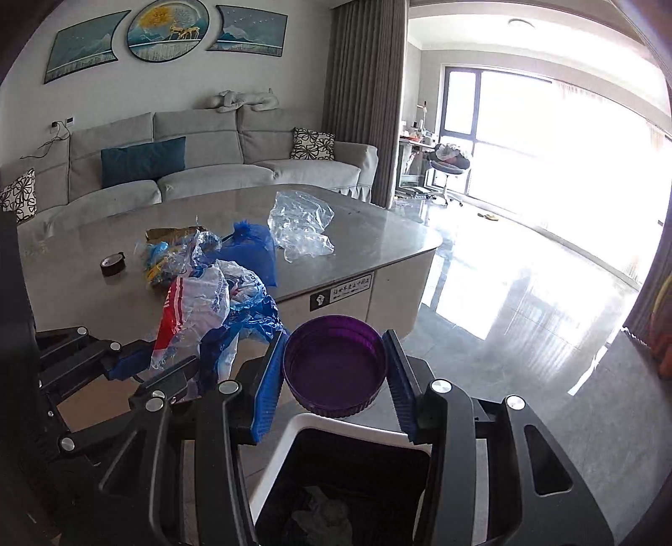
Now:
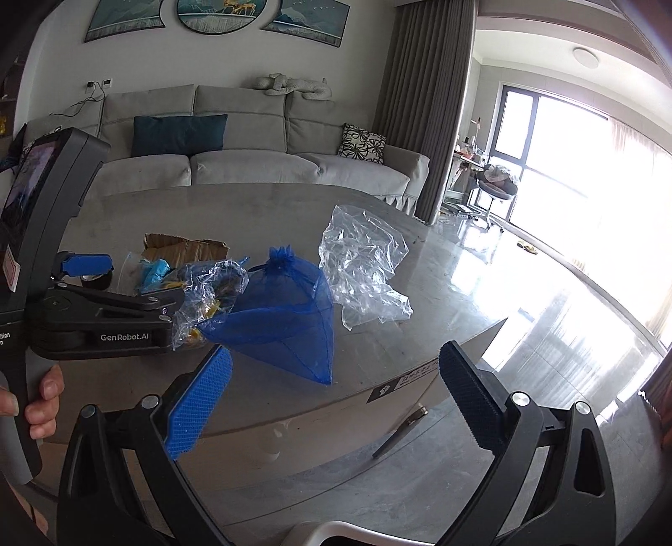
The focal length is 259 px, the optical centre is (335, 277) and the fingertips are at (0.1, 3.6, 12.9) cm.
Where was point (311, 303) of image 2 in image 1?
[261, 247]
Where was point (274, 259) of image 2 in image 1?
[237, 229]
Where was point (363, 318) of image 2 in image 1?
[299, 255]
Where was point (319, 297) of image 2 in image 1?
[267, 244]
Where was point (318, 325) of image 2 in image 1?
[266, 257]
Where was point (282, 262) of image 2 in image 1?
[243, 230]
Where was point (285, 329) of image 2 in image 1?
[245, 261]
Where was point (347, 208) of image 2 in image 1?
[286, 192]
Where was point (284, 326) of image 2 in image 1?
[244, 259]
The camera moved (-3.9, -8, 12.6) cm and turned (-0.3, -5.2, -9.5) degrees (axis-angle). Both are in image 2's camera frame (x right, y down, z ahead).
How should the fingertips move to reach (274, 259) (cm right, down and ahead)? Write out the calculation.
Same point in image 1: (237, 229)
Lens distortion: too large to triangulate
Depth ~ 25.7 cm
Right of the camera ~ -6.3 cm
Down from the camera ~ -1.8 cm
Offset = (right, down, depth) - fingertips = (-6.3, -1.8, 25.7) - (0.1, 3.6, 12.9) = (-6.4, -5.4, 12.8) cm
Between the fingers? no
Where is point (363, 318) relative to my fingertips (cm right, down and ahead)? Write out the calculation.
Same point in image 1: (299, 255)
Lens distortion: small
With the camera's turn undone = (299, 255) rotated by (0.3, 5.2, 9.5) degrees = (327, 250)
Disparity in y = 250 - 318 = -68 px
Pixels from centre = 250 - 277 = -27 px
Depth = (focal length * move down - pixels from centre * move ahead) / disparity = (259 * (-8) - (-27) * 12.6) / (-68) = (-2072 - (-340.2)) / (-68) = -1731.8 / (-68) = 25.5 cm
Right of the camera = (x - centre x) * depth / focal length = (363 - 335) * 25.5 / 259 = 2.8 cm
Down from the camera = (y - centre y) * depth / focal length = (318 - 277) * 25.5 / 259 = 4.0 cm
Offset = (right, down, depth) - fingertips = (2.8, 4.0, 25.5) - (0.1, 3.6, 12.9) = (2.7, 0.4, 12.6) cm
Between the fingers? no
